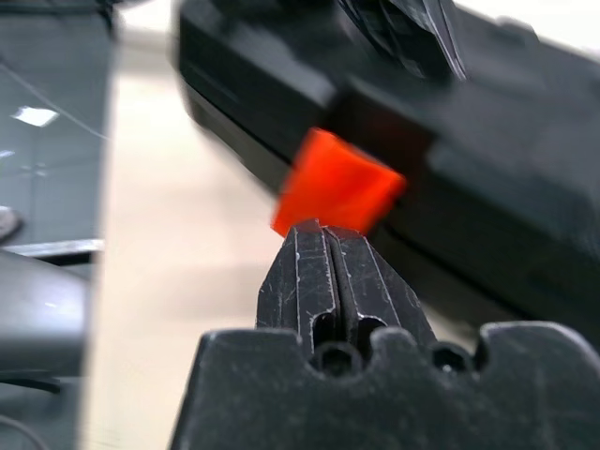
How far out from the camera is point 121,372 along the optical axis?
0.107 meters

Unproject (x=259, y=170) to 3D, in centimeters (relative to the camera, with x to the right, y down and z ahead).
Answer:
(-1.7, -2.2, 15.9)

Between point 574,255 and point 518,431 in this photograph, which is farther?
point 574,255

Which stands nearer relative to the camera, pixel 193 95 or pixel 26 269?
pixel 193 95

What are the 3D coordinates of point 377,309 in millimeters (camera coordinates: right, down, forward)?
(13, 15, 62)

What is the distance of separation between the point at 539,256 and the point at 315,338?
7.6cm

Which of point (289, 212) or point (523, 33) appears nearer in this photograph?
point (289, 212)

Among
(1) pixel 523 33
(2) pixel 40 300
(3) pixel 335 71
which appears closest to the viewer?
(3) pixel 335 71

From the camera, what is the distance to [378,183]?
111 mm

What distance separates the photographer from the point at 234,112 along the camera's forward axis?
0.149 meters

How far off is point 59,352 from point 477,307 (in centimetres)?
30.1

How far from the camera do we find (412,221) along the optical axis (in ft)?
0.385

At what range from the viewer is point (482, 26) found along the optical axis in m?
0.156

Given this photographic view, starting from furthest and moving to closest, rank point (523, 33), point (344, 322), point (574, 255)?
1. point (523, 33)
2. point (574, 255)
3. point (344, 322)

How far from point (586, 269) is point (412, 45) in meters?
0.085

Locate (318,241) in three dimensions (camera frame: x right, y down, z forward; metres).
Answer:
(0.004, 0.004, 0.082)

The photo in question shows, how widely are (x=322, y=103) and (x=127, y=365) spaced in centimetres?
10.0

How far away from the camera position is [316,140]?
11.1cm

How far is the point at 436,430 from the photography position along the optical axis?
0.039 meters

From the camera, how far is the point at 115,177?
0.158m

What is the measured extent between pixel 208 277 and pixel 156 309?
2.0cm

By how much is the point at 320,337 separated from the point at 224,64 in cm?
11.9

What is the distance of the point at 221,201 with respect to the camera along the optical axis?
15.3 centimetres
